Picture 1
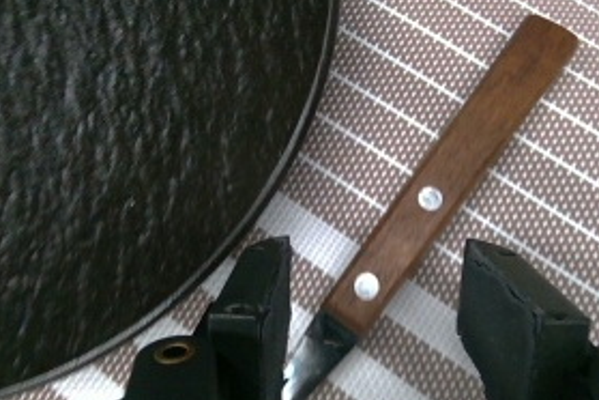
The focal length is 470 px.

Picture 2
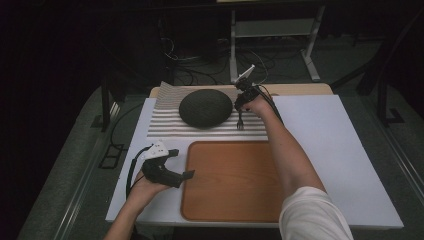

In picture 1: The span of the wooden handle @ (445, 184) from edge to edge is 0.6 inches.
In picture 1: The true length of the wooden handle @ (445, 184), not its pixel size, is 3.9 inches.
